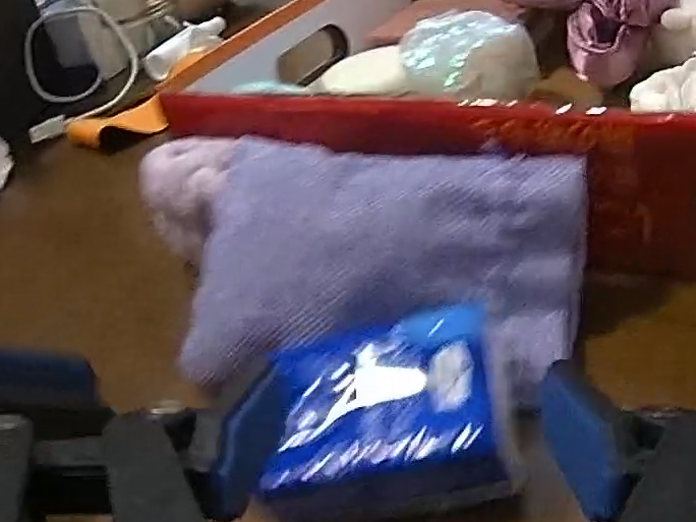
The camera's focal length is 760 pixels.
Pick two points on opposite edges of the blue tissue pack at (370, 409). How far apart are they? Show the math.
Actual size: about 5.8 cm
Edges: (353, 330), (394, 521)
Size in pixels = sqrt((394 - 353)^2 + (521 - 330)^2) = 195 px
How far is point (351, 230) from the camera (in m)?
0.25
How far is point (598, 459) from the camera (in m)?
0.10
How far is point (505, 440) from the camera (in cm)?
19.3
